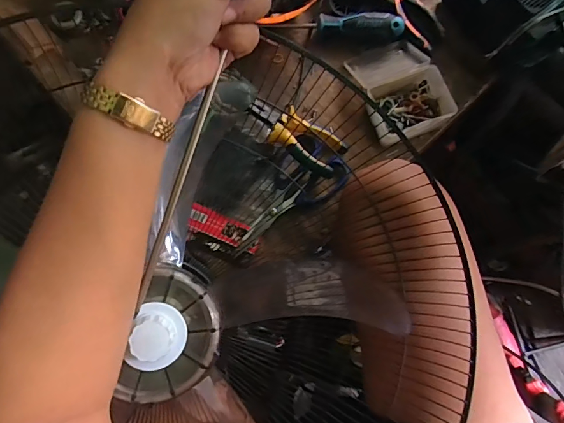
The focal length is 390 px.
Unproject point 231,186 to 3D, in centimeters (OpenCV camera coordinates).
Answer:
(-6.6, -3.2, 50.0)

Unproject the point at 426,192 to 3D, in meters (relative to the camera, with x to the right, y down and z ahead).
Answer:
(0.134, -0.017, 0.358)

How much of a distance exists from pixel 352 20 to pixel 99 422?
504 mm

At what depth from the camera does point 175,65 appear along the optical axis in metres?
0.221

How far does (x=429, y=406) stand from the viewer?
365mm

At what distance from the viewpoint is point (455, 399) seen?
349 mm

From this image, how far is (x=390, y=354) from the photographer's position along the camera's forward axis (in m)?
0.401

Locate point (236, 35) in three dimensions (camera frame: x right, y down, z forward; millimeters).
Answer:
(-29, -111, 245)

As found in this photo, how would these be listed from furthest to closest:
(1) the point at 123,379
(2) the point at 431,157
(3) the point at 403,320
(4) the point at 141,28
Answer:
(2) the point at 431,157 → (3) the point at 403,320 → (1) the point at 123,379 → (4) the point at 141,28

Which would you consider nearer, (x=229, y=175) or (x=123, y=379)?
(x=123, y=379)

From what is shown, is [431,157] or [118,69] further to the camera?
[431,157]

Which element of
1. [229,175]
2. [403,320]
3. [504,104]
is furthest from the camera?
[504,104]

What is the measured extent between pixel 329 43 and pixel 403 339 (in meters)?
0.380

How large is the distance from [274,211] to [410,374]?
0.780 feet

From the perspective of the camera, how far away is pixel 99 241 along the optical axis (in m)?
0.225

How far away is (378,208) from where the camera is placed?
0.392 meters

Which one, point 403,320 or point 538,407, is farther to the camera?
point 538,407

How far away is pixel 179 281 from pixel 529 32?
46.5cm

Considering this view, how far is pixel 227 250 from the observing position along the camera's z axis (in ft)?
1.599

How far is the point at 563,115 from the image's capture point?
1.932 feet

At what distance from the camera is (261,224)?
49.1 cm

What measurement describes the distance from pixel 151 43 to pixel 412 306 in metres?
0.323

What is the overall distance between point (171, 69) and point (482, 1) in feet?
1.408
